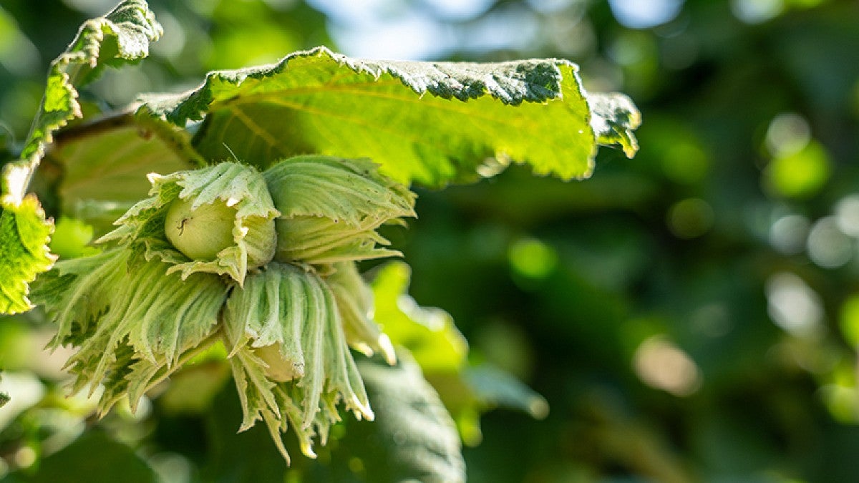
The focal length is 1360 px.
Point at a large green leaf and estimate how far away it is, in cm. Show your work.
Position in the image: (407, 116)
Opposite edges: (142, 99), (634, 123)
Span in the image = √((634 − 142)² + (123 − 99)²) = 493 px
Real span ≈ 10.3 cm
Depth = focal length × real span ÷ span in the image = 1360 × 10.3 ÷ 493 = 28.4 cm
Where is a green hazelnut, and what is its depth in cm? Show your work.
Position in the image: (200, 227)
Opposite edges: (164, 226), (232, 230)
Span in the image = √((232 − 164)² + (230 − 226)²) = 68 px
Real span ≈ 1.2 cm
Depth = focal length × real span ÷ span in the image = 1360 × 1.2 ÷ 68 = 24.0 cm
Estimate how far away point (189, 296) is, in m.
0.252
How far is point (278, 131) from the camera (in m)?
0.289
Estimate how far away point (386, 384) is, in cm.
32.9
